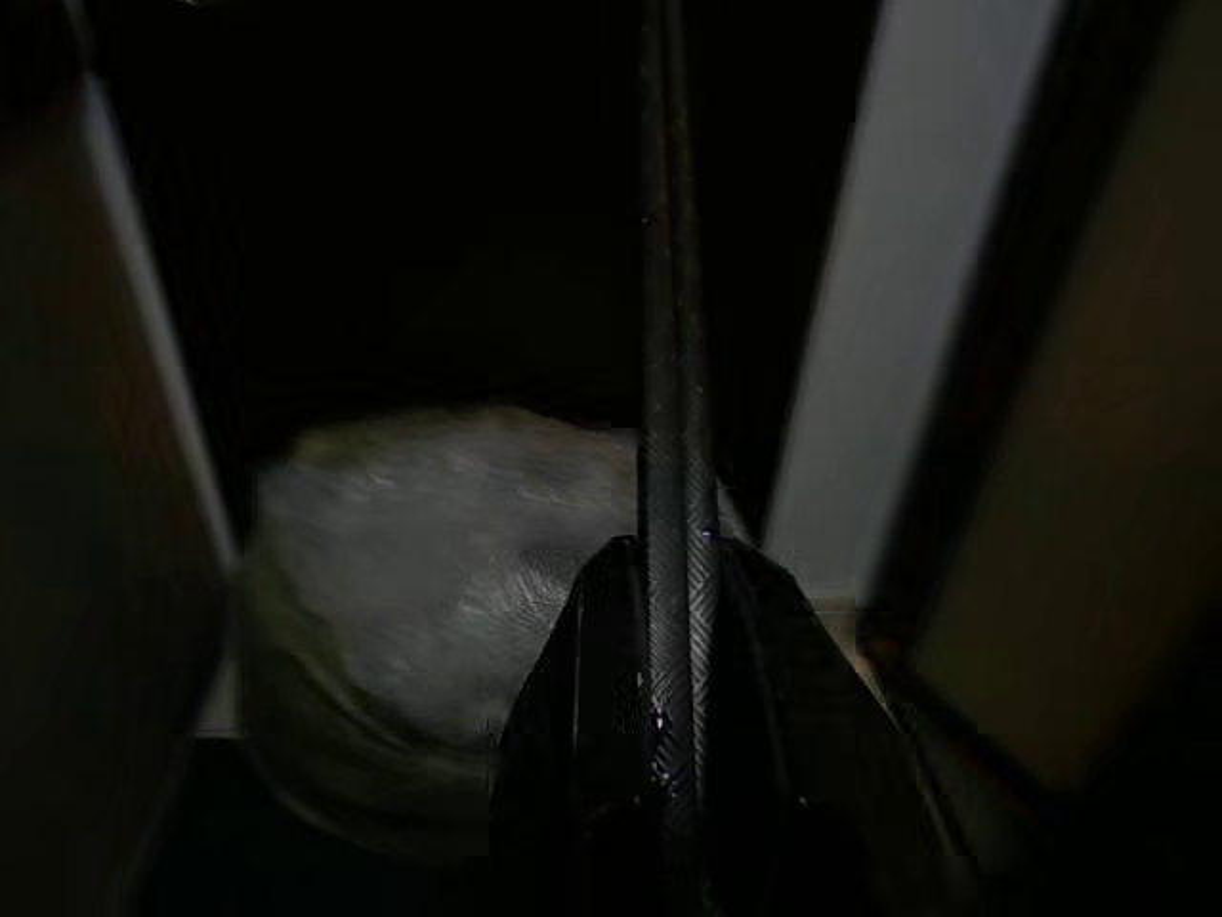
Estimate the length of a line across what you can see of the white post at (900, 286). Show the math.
Actual size: about 17.0 cm
Edge pixels: (825, 262), (965, 308)
Size in the image = sqrt((965 - 825)^2 + (308 - 262)^2) = 147 px
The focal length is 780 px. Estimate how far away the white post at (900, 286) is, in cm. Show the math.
Depth = focal length * actual size / size in the image = 780 * 17.0 / 147 = 90.2 cm
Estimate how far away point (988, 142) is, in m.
0.80
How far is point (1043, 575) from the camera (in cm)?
86.7
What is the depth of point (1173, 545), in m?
0.78
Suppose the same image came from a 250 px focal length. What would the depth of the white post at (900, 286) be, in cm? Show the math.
Depth = focal length * actual size / size in the image = 250 * 17.0 / 147 = 28.9 cm
